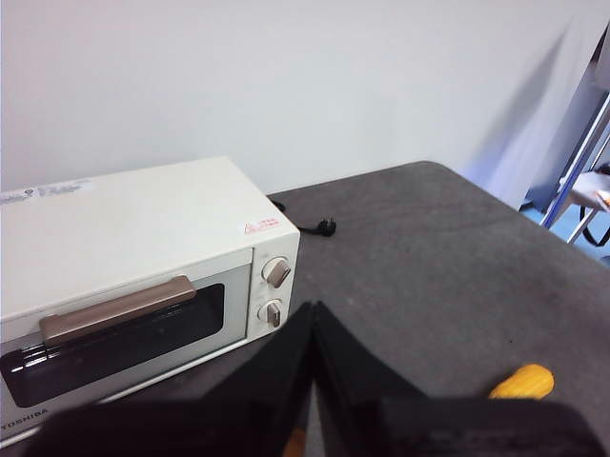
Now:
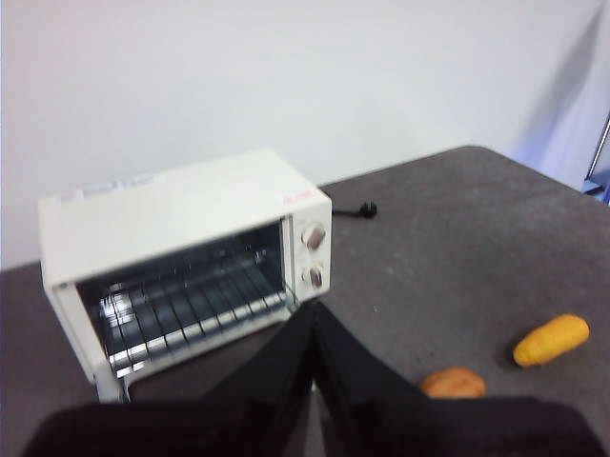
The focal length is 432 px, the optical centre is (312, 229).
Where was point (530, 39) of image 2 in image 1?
[496, 59]
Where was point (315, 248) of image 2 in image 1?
[275, 285]
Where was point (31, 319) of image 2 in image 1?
out of view
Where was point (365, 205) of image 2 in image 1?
[324, 222]
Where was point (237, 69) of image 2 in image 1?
[191, 57]
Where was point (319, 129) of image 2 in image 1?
[279, 132]
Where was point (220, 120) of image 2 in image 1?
[166, 114]
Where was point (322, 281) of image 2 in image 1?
[280, 319]
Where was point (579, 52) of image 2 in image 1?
[537, 77]
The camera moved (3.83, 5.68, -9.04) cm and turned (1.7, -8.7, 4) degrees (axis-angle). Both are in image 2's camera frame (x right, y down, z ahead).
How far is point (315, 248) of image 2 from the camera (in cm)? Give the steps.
Match in image 1: (275, 285)
Lens distortion: small
With the camera's turn undone = (275, 285) rotated by (-1.7, 8.7, -4) degrees = (345, 298)
Disparity in y = 298 - 248 = 50 px
Pixels from centre = 298 - 229 = 69 px
Depth = (focal length · move down - pixels from centre · move ahead) / disparity = (432 · 5.68 - 69 · (-9.04)) / 50 = (2453.76 - (-623.76)) / 50 = 3077.52 / 50 = 61.6 cm
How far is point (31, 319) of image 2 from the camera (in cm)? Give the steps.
Match in image 1: out of view, so can't triangulate
Depth ≈ 69.1 cm
